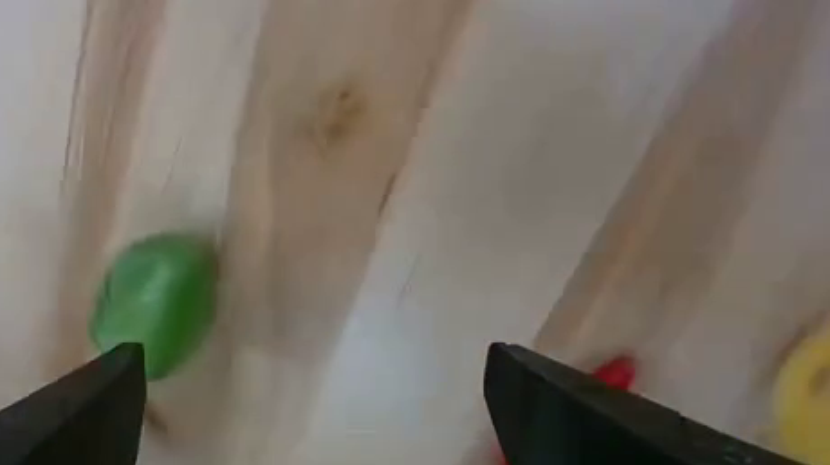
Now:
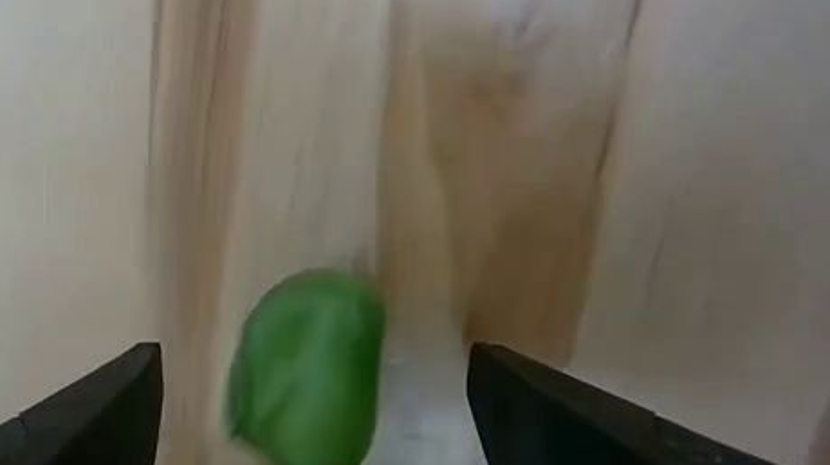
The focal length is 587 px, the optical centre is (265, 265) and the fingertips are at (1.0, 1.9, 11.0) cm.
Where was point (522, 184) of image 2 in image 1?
[327, 207]
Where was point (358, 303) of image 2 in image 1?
[188, 266]
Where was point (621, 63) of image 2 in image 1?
[407, 135]
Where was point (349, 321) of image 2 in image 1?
[179, 277]
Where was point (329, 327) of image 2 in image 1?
[165, 278]
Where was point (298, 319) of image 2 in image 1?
[146, 269]
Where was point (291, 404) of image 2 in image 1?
[132, 323]
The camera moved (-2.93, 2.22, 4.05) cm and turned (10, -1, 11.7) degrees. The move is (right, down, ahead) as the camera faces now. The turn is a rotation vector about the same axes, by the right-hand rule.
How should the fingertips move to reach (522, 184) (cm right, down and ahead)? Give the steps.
Match in image 1: (327, 207)
Lens distortion: small
Corrected for the turn = (327, 207) rotated by (-10, 1, -11.7) degrees = (334, 297)
Shift in x = 334 - 522 = -188 px
Pixels from centre = 334 - 265 = 69 px
Depth = (focal length * move right - pixels from centre * move ahead) / shift = (587 * (-2.93) - 69 * 4.05) / (-188) = (-1719.91 - 279.45) / (-188) = -1999.36 / (-188) = 10.6 cm
Right of the camera = (x - centre x) * depth / focal length = (522 - 265) * 10.6 / 587 = 4.6 cm
Down from the camera = (y - centre y) * depth / focal length = (184 - 265) * 10.6 / 587 = -1.5 cm
From the fingertips = (right, down, depth) - fingertips = (4.6, -1.5, 10.6) - (1.0, 1.9, 11.0) = (3.6, -3.4, -0.4) cm
Would closing now pinch that exact spot? no
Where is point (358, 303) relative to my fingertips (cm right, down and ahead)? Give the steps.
Match in image 1: (188, 266)
Lens distortion: small
Corrected for the turn = (188, 266) rotated by (-10, 1, -11.7) degrees = (209, 384)
Shift in x = 209 - 358 = -149 px
Pixels from centre = 209 - 265 = -56 px
Depth = (focal length * move right - pixels from centre * move ahead) / shift = (587 * (-2.93) - (-56) * 4.05) / (-149) = (-1719.91 - (-226.8)) / (-149) = -1493.11 / (-149) = 10.0 cm
Right of the camera = (x - centre x) * depth / focal length = (358 - 265) * 10.0 / 587 = 1.6 cm
Down from the camera = (y - centre y) * depth / focal length = (303 - 265) * 10.0 / 587 = 0.6 cm
From the fingertips = (right, down, depth) - fingertips = (1.6, 0.6, 10.0) - (1.0, 1.9, 11.0) = (0.6, -1.3, -1.0) cm
Would closing now pinch that exact spot? maybe
